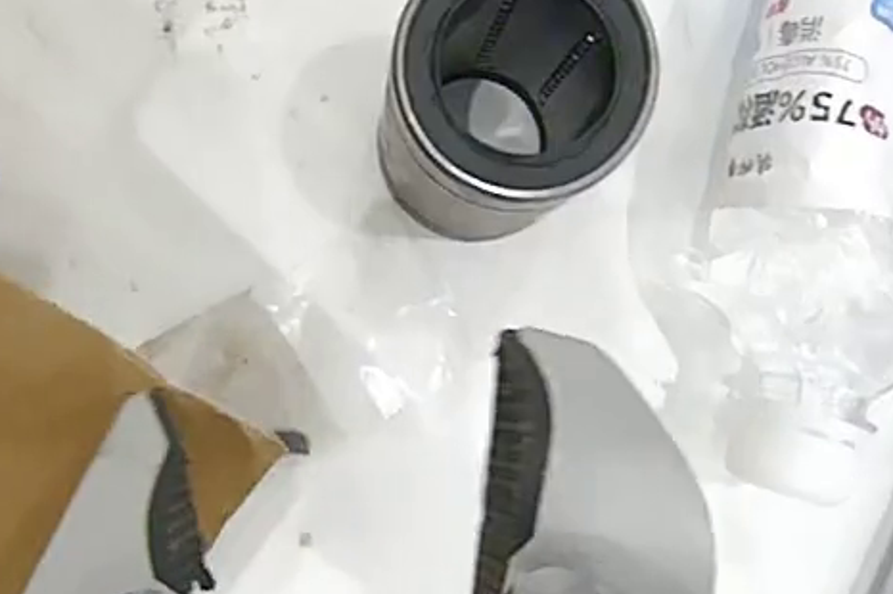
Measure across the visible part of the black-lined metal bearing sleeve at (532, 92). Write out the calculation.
True size ≈ 5.2 cm
Opposite edges: (389, 69), (651, 111)
Size in pixels = √((651 - 389)² + (111 - 69)²) = 265 px
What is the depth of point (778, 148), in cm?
20.6
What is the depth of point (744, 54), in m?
0.226
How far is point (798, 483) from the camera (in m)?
0.221
